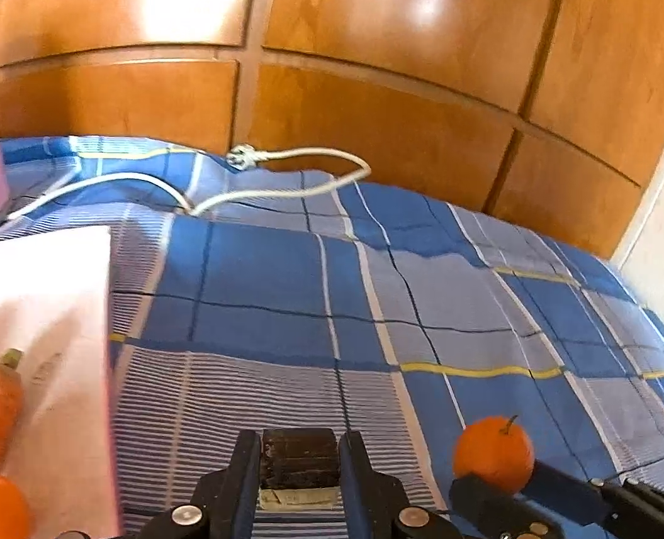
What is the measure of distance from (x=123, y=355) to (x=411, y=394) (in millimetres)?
182

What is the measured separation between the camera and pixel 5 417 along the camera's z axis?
4.95 inches

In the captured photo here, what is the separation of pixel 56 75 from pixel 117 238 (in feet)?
0.96

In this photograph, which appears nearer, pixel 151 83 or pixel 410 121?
pixel 151 83

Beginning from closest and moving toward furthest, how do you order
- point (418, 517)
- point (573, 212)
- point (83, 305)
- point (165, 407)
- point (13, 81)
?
point (418, 517)
point (165, 407)
point (83, 305)
point (13, 81)
point (573, 212)

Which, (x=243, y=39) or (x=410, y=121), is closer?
(x=243, y=39)

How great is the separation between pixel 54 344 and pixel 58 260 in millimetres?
84

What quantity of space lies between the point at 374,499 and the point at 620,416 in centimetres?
33.0

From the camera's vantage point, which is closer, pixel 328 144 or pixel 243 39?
pixel 243 39

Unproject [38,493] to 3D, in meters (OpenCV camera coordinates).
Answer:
(-0.133, 0.095, 0.115)

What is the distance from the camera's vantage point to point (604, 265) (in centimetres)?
58.7

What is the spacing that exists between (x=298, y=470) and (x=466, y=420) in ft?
0.52

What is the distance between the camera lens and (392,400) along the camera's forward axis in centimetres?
22.8

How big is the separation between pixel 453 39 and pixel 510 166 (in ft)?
0.71

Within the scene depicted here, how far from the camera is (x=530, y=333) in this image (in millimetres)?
329

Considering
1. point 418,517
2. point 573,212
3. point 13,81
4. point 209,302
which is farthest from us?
point 573,212

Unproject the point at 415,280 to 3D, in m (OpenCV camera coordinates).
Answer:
(0.076, 0.008, 0.351)

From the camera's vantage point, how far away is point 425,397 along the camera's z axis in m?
0.24

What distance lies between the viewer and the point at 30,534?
9.7cm

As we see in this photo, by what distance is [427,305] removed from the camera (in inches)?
12.77

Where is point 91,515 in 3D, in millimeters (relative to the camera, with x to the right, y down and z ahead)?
(-103, 102, 117)

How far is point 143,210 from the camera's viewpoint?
1.004 feet

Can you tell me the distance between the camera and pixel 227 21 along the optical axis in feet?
1.24
